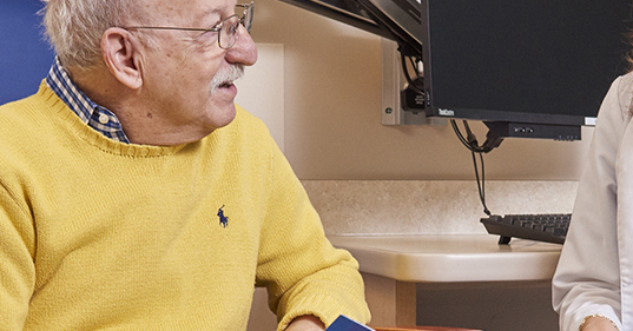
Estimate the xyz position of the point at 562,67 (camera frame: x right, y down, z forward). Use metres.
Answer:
(0.44, -0.18, 1.88)

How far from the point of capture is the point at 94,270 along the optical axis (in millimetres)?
1110

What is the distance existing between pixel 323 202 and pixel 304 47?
296 mm

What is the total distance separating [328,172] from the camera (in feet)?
6.78

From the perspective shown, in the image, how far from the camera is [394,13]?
1851 millimetres

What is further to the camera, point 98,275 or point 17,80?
point 17,80

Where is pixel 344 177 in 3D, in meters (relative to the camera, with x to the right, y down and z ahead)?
(0.06, 0.02, 2.08)

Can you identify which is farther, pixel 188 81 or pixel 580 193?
pixel 580 193

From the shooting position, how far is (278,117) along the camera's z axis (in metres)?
2.02

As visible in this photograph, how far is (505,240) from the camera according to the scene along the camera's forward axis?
5.42 ft

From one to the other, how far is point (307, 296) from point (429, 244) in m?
0.47

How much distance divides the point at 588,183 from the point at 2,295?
0.73 metres

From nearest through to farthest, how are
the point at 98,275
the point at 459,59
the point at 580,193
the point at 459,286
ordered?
the point at 98,275, the point at 580,193, the point at 459,59, the point at 459,286

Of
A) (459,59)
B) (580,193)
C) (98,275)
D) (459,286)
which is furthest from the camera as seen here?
(459,286)

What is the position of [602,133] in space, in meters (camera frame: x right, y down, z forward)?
(0.38, -0.04, 1.37)

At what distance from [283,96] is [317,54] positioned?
0.34 feet

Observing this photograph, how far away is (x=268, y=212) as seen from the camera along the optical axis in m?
1.31

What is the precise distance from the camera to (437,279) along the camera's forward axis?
143 centimetres

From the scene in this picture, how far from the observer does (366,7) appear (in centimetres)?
185

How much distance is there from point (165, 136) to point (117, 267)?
0.15 m

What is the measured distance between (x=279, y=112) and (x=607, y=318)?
943mm

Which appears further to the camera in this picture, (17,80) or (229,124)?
(17,80)

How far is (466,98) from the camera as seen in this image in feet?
5.69
